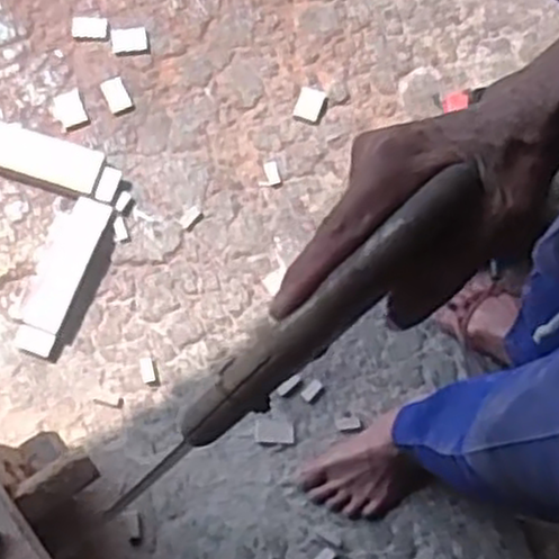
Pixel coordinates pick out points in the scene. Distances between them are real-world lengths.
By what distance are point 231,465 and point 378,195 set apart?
3.084 ft

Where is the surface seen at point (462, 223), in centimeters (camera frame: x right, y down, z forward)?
(7.7, -2.4, 37.5)

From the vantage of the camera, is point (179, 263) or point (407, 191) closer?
point (407, 191)

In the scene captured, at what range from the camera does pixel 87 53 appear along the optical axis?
1398 mm

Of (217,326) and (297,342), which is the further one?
(217,326)

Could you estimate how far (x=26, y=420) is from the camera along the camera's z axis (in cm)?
123.6

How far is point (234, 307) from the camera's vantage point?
1329mm

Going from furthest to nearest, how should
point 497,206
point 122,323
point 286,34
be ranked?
1. point 286,34
2. point 122,323
3. point 497,206

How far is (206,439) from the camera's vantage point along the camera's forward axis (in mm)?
393

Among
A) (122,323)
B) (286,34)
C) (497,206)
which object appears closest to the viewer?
(497,206)

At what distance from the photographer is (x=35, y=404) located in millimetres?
1244

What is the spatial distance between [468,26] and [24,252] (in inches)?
32.04

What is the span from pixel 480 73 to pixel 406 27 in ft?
0.471

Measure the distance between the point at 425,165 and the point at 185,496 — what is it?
0.951 metres

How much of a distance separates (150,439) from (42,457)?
0.337 meters

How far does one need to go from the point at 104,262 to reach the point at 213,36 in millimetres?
421

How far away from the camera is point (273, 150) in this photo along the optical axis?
1.392m

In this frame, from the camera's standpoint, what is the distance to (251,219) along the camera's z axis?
4.463ft

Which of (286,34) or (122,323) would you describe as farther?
(286,34)

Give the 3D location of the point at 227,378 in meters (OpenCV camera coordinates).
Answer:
(-0.023, 0.043, 0.385)

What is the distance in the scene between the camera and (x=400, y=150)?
382 mm

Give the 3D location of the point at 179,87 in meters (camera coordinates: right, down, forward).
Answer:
(-0.162, -0.311, 1.398)

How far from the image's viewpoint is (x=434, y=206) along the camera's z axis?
0.375 meters
